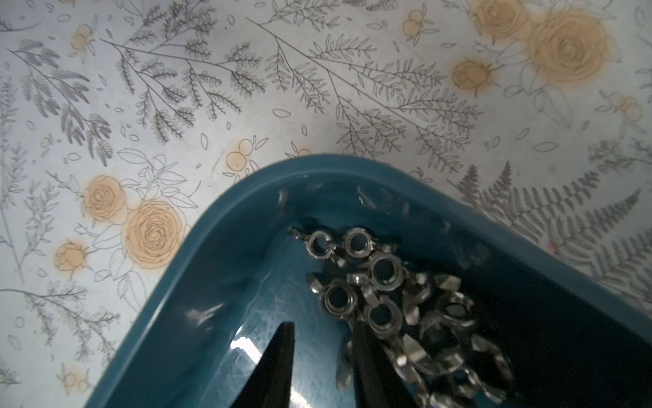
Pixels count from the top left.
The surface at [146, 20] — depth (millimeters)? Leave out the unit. 154
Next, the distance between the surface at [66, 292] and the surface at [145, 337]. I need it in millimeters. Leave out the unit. 129
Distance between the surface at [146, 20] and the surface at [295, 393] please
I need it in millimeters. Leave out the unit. 236
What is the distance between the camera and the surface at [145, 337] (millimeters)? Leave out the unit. 66
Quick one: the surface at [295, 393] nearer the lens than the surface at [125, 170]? Yes.
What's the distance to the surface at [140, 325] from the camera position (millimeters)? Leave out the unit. 67
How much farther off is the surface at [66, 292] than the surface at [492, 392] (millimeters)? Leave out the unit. 32
